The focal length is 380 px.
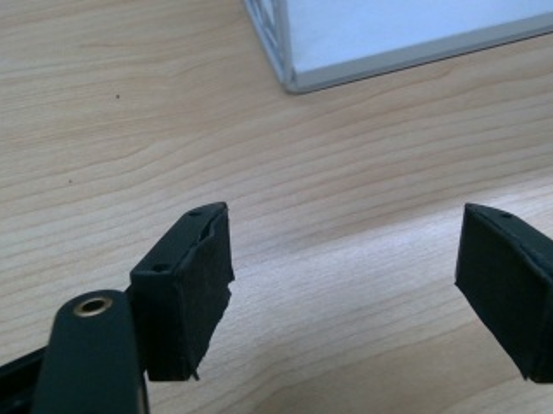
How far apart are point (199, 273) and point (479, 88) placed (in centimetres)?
17.4

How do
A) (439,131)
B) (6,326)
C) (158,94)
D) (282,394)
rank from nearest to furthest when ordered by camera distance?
(282,394) → (6,326) → (439,131) → (158,94)

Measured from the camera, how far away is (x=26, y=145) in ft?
0.625

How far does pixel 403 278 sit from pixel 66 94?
19.5cm

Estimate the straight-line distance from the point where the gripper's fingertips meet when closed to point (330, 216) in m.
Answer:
0.040

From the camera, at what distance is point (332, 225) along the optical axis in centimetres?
15.0

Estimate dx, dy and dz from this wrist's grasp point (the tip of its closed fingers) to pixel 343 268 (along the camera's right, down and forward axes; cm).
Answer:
(0.6, 1.6, 2.7)

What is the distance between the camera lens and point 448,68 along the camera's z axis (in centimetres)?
19.3

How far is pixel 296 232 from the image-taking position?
150 millimetres

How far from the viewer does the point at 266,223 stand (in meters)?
0.154

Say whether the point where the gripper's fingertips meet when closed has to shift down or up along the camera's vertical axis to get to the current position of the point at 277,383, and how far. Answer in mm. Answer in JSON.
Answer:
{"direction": "down", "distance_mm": 50}

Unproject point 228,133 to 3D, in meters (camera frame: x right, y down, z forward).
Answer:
(-0.022, -0.035, 0.182)

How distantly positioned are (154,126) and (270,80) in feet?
0.210

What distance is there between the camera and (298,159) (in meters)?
0.170

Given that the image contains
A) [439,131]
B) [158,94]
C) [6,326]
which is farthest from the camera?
[158,94]

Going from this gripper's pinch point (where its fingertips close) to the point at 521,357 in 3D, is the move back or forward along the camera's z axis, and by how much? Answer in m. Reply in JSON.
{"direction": "back", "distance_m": 0.041}

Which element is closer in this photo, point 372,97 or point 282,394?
point 282,394

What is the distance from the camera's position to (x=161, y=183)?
0.558 ft

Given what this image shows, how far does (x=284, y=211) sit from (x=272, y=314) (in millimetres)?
43

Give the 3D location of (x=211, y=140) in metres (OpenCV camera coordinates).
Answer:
(-0.030, -0.031, 0.181)

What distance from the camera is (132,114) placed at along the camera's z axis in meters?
0.195

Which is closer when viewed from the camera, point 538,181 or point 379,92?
point 538,181

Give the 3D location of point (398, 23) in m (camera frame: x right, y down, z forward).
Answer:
(0.065, -0.098, 0.194)

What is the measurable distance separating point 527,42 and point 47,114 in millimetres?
262

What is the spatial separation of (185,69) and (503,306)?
0.193 meters

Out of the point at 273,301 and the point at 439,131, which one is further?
the point at 439,131

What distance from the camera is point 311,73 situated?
7.14 inches
